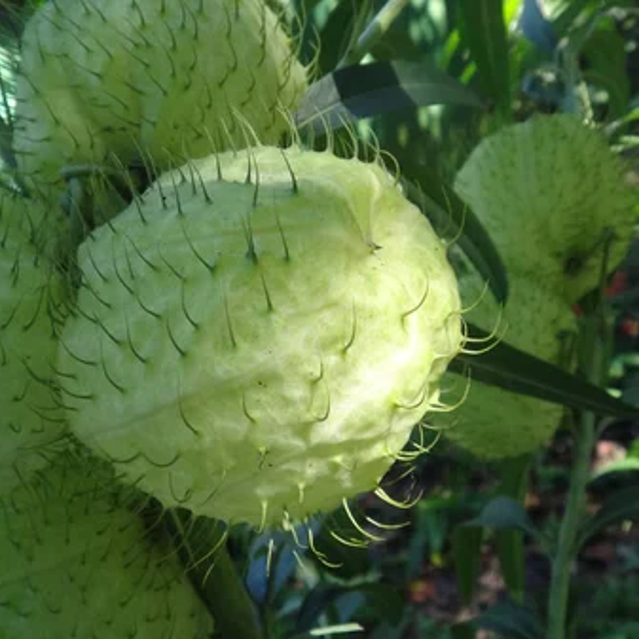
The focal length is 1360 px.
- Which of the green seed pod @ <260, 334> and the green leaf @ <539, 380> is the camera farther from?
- The green leaf.
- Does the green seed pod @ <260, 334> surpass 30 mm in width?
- Yep.
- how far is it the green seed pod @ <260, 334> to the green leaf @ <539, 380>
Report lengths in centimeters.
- Around 10.8 cm.
